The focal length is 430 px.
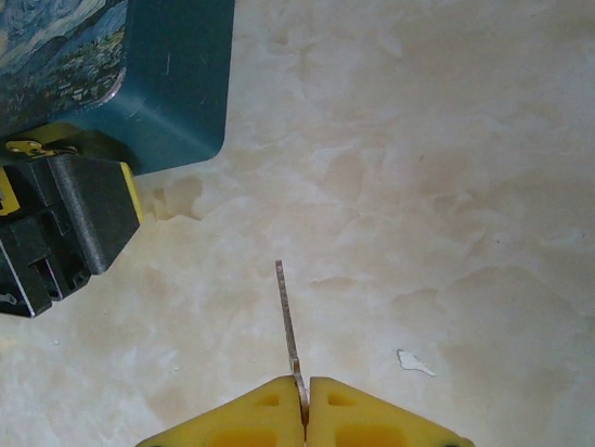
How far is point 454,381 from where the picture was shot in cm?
16.1

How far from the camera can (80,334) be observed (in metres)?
0.266

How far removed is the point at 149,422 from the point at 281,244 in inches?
4.76

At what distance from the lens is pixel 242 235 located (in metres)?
0.225

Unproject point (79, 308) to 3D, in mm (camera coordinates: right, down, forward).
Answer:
(-141, 55, 272)

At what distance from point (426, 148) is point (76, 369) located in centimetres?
24.1

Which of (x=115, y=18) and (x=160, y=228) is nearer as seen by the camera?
(x=115, y=18)

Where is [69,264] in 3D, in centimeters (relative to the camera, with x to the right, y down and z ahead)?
(-10.8, 1.9, 20.0)

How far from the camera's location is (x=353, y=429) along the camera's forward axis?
0.229ft

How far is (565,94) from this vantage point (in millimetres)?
169

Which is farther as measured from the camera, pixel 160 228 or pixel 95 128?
pixel 160 228

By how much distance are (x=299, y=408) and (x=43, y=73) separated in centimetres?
21.4

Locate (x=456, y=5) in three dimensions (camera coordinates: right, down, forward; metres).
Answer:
(0.074, -0.101, 0.200)

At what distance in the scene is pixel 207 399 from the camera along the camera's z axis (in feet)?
0.691

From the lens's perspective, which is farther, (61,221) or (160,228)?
(160,228)

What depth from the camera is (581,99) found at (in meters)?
0.165

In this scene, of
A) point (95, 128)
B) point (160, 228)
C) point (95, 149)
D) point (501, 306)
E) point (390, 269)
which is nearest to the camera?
point (501, 306)

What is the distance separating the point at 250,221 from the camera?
0.225 metres

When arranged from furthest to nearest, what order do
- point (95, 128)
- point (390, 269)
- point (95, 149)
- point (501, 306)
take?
point (95, 149) → point (95, 128) → point (390, 269) → point (501, 306)

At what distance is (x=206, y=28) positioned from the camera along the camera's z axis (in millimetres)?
239

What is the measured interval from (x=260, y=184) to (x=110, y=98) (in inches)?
3.23

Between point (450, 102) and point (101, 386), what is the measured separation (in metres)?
0.243

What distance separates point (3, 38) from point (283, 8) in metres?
0.160
